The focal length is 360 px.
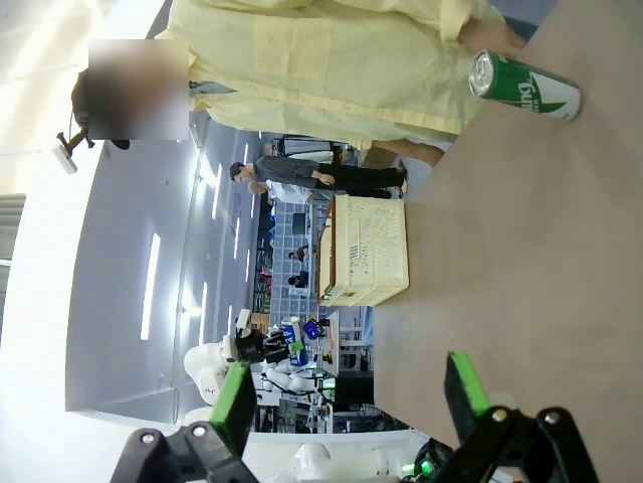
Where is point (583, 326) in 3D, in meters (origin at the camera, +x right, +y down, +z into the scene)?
(0.289, 0.085, 0.324)

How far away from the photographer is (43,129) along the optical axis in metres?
2.215

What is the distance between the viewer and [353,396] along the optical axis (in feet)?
9.432

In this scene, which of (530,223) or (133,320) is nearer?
(530,223)

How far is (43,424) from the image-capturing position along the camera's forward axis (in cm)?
159.0

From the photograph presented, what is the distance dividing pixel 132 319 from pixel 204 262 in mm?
2338

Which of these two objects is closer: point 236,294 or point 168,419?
point 168,419

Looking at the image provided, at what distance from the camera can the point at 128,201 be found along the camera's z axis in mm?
2990

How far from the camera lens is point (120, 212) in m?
2.833

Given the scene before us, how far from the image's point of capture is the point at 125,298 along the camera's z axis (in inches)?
113.57

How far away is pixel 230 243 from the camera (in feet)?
18.713

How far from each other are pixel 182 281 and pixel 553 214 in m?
4.693

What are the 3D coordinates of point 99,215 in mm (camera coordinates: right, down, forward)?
(-1752, -268, 2490)

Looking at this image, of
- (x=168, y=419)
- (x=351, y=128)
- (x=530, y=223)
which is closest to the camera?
(x=530, y=223)

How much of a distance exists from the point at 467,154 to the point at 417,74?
178mm

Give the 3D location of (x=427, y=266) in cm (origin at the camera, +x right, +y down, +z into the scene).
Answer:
(24.3, 3.8, 81.6)

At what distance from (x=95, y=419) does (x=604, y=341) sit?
230.2 centimetres

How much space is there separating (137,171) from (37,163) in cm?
109.2

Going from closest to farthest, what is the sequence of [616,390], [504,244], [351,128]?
[616,390]
[504,244]
[351,128]

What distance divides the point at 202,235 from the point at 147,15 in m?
3.152

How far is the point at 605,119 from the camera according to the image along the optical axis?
0.283 m

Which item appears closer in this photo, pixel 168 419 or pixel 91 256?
pixel 91 256

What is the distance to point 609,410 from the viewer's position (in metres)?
0.260
